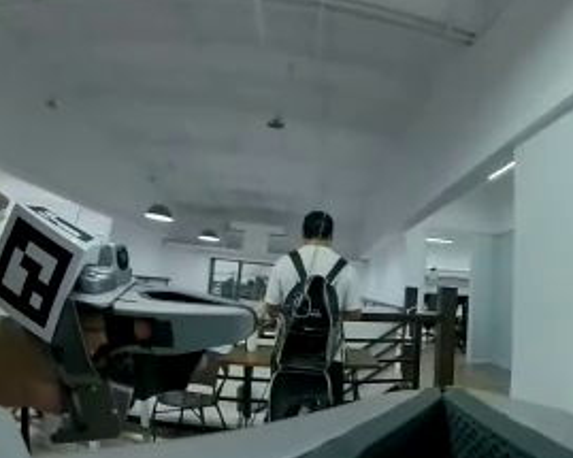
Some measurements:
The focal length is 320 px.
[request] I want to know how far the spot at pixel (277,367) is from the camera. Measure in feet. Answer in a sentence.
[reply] The range from the camera to the spot at pixel (277,367) is 5.4 feet.
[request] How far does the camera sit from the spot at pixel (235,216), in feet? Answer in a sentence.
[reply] The estimated depth of the spot at pixel (235,216) from the camera is 22.6 feet.
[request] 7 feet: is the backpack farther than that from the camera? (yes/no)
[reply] No
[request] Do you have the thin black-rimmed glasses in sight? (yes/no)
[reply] No
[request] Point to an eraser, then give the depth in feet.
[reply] I don't see any eraser in this image.
